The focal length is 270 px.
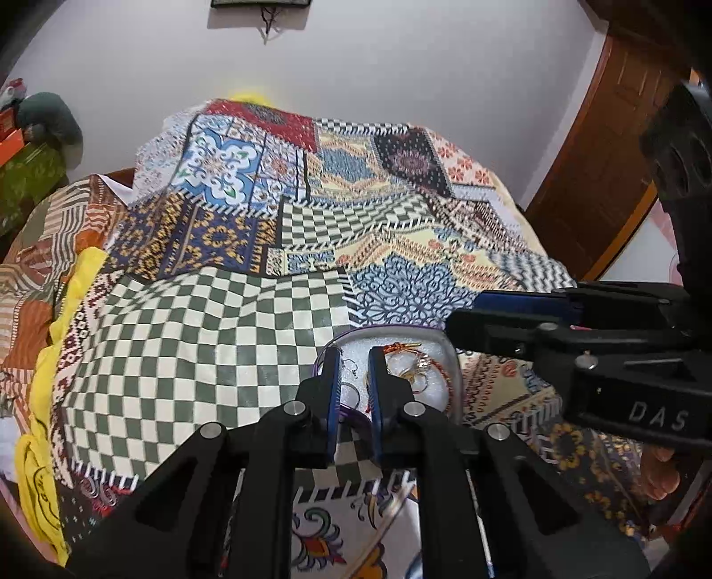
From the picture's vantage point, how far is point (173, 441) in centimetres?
12.0

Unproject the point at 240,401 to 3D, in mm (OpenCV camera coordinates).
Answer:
(-78, 76, 158)

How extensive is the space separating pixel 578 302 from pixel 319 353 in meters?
0.172

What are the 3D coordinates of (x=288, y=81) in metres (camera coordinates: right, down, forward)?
(-0.298, -0.887, 0.909)

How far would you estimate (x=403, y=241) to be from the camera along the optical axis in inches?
11.71

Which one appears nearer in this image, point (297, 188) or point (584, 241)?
point (297, 188)

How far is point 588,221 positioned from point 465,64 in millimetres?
1236

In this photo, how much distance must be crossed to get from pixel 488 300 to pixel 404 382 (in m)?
0.062

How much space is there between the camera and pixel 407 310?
22.7 cm

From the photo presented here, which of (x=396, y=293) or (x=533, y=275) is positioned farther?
(x=533, y=275)

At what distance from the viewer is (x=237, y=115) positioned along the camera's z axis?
383 mm

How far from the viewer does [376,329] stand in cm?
18.2

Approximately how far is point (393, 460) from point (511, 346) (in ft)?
0.185

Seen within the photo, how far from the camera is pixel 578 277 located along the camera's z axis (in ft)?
4.533

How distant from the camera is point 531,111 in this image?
1237 mm

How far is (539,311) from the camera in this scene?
0.106 meters

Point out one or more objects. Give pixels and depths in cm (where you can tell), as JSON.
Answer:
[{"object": "patchwork bedspread", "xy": [312, 267], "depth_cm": 27.1}, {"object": "wooden door", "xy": [614, 147]}, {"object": "yellow cloth", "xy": [40, 446]}]

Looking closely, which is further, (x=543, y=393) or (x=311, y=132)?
(x=311, y=132)
